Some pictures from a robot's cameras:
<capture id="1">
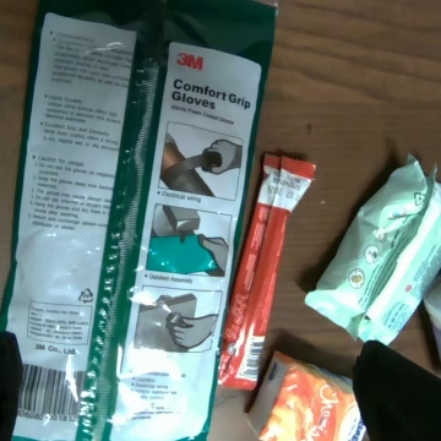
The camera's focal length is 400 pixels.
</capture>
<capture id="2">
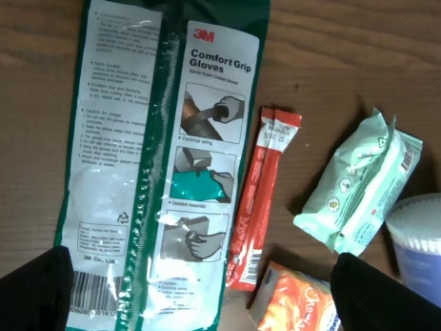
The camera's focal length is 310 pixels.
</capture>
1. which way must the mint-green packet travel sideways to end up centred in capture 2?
left
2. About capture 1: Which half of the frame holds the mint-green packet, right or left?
right
